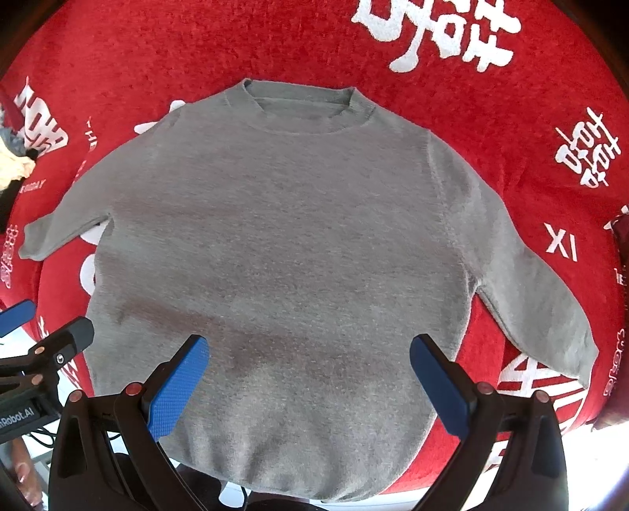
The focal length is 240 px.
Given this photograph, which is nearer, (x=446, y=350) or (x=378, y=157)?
(x=446, y=350)

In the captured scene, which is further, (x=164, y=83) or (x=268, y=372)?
(x=164, y=83)

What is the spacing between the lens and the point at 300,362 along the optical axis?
18.7 centimetres

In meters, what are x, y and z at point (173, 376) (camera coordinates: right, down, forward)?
(-0.054, 0.044, 0.079)

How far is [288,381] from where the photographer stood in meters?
0.184

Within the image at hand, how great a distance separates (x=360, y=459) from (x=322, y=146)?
324mm

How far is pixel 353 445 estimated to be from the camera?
0.575ft

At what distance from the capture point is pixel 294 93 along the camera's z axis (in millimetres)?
247

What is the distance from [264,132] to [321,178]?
3.76 inches

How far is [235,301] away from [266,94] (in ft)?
0.841

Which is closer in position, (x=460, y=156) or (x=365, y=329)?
(x=365, y=329)

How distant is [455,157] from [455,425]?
0.291 metres

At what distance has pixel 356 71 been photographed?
0.207 m

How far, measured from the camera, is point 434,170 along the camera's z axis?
0.763ft

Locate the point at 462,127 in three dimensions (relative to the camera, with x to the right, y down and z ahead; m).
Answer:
(0.205, -0.186, 0.231)

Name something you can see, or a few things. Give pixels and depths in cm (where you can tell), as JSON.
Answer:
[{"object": "grey long-sleeved sweater", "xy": [282, 243], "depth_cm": 21.1}, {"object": "red cloth", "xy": [157, 51]}]

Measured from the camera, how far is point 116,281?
202 millimetres

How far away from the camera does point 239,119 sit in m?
0.252
